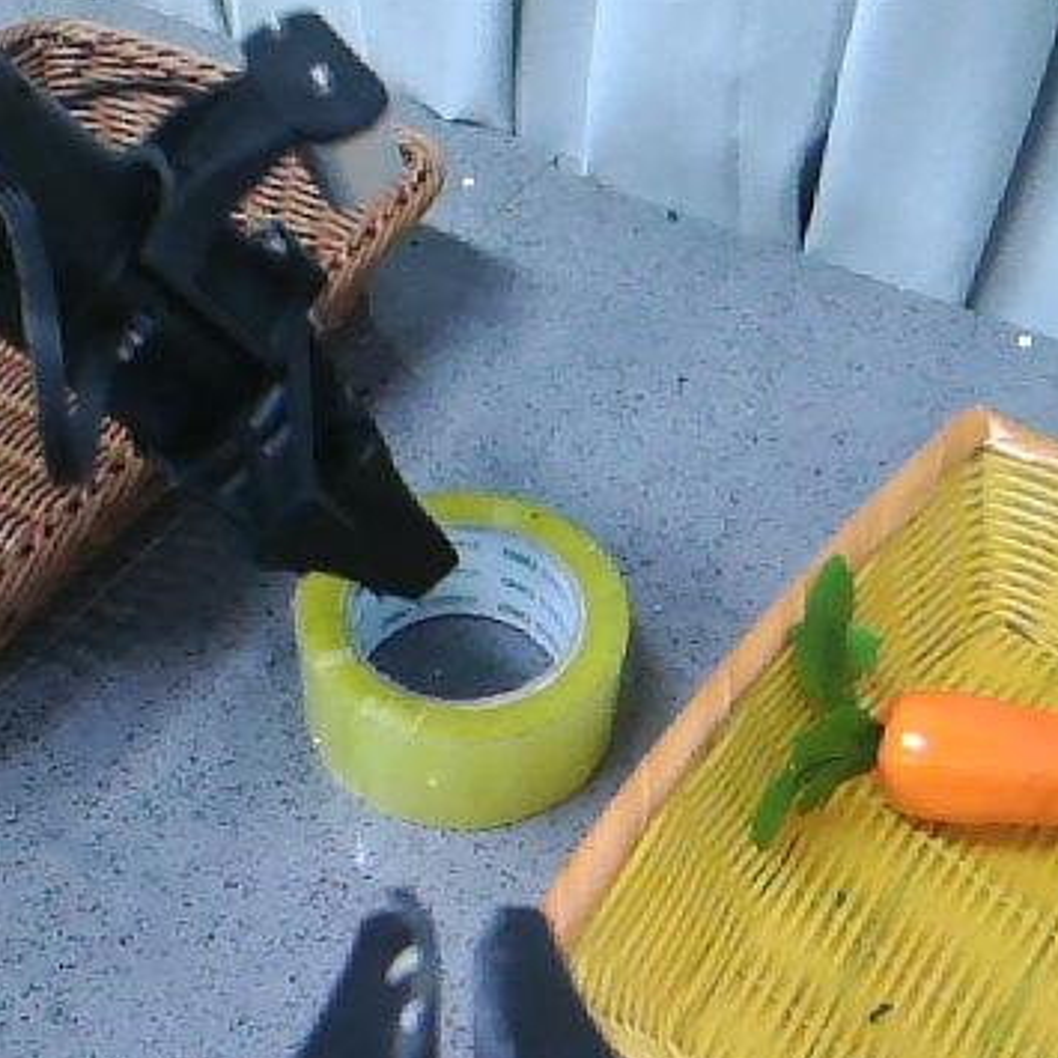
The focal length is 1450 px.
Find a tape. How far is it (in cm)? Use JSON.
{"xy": [490, 761], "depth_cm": 45.7}
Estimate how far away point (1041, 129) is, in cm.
60.5
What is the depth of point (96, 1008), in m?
0.442
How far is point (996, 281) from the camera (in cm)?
65.4
